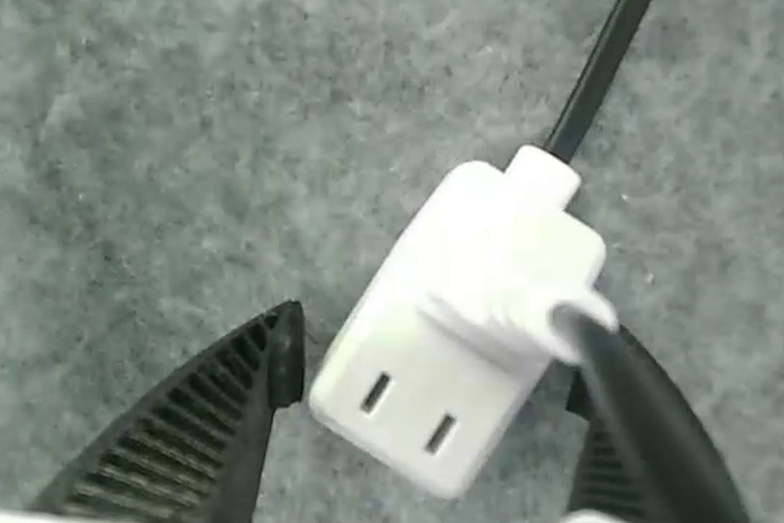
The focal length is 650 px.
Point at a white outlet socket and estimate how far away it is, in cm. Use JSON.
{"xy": [461, 309], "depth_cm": 11.4}
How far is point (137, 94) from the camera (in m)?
0.137
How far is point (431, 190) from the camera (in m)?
0.131
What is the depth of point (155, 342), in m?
0.136
